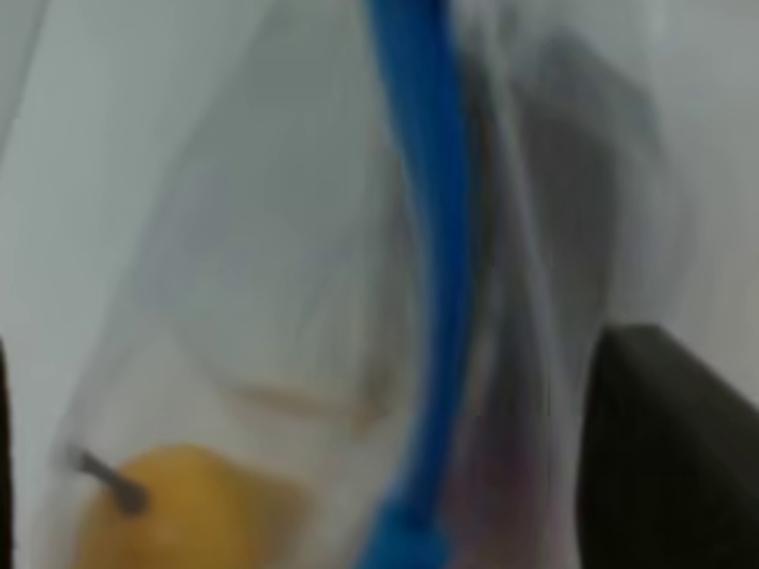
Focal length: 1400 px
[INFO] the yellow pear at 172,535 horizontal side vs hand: Left
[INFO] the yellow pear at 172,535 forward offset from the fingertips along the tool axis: 5in
